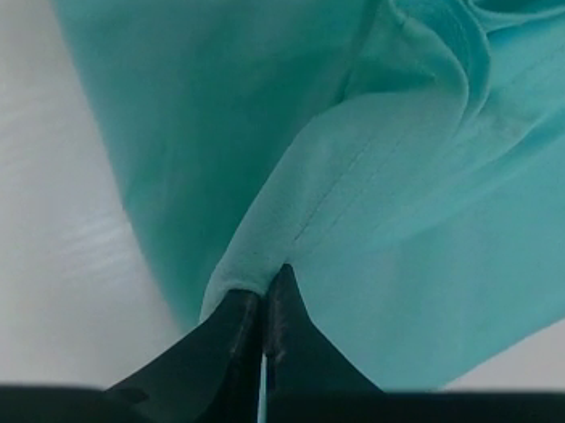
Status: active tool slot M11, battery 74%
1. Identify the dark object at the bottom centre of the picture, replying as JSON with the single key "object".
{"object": "gripper jaws"}
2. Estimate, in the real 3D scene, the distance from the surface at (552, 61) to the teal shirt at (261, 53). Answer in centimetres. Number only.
10.7
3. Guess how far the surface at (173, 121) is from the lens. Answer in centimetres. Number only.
19.9
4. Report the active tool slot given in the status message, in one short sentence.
The active tool slot is M11.
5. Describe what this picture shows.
A close-up view from a gripper shows its dark jaws at a fold of teal fabric that lies on a pale, slightly shiny surface.
